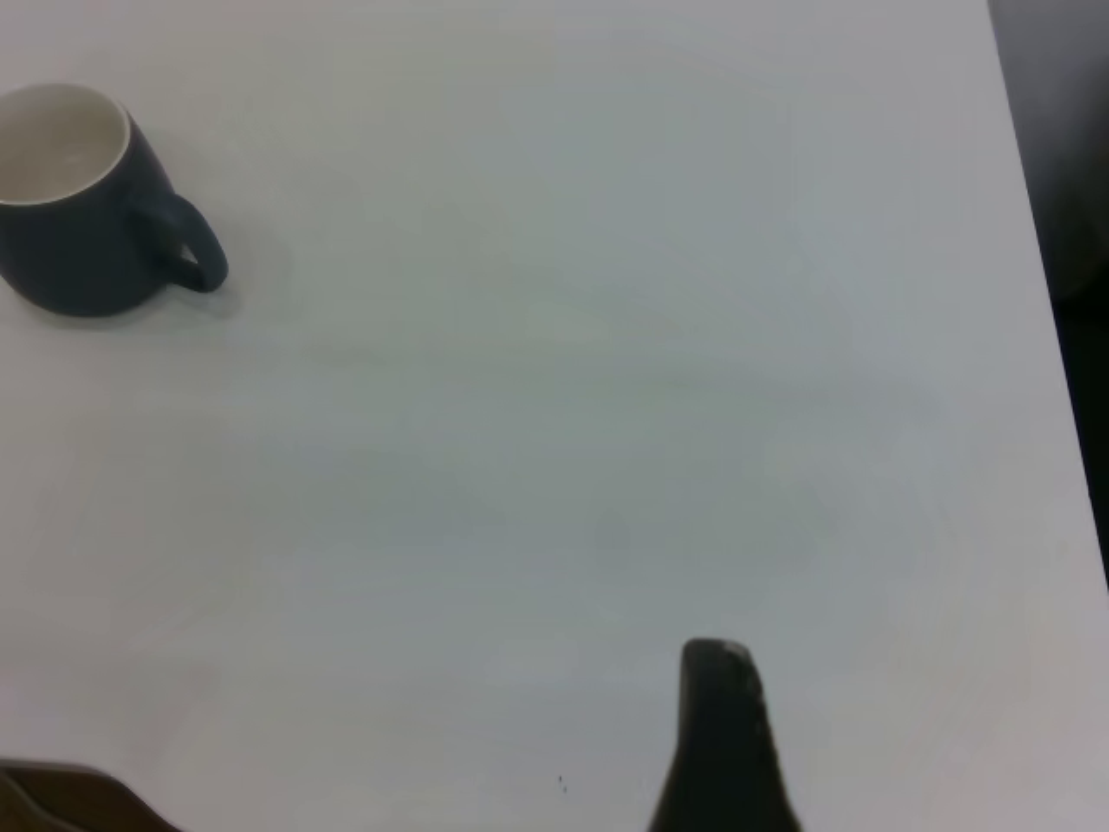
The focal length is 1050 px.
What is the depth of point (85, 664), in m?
0.47
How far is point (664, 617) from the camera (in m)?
0.48
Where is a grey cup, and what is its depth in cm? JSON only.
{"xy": [77, 205], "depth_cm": 48.8}
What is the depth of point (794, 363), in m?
0.55
